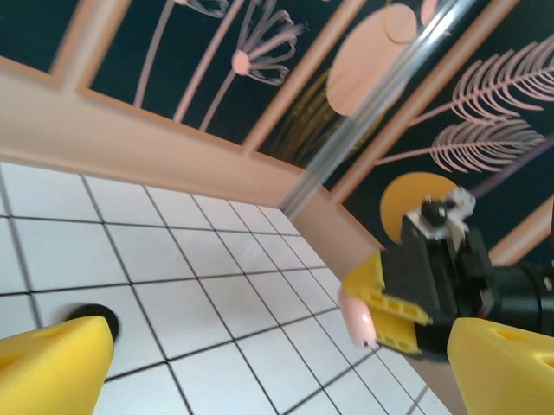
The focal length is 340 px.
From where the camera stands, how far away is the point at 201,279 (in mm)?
473

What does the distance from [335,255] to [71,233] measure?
0.611 meters

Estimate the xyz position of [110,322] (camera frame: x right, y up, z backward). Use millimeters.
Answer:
(-153, -105, -315)

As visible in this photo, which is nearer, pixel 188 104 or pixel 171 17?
pixel 171 17

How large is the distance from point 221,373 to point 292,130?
0.527 metres

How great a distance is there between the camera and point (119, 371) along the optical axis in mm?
304

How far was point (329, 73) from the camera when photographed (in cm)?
69.2

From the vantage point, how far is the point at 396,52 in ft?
2.533

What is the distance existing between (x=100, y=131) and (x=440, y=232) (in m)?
0.465

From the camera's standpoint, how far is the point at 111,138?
20.21 inches

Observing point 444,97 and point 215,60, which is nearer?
point 215,60

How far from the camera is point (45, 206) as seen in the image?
0.398m

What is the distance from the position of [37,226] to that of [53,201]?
52mm

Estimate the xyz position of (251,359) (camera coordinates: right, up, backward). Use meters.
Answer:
(-0.029, -0.183, -0.416)

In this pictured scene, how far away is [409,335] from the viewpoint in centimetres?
27.6

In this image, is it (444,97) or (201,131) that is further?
(444,97)

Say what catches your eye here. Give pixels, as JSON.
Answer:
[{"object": "black disc", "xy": [110, 317]}]

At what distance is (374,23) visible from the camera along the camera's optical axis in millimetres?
668
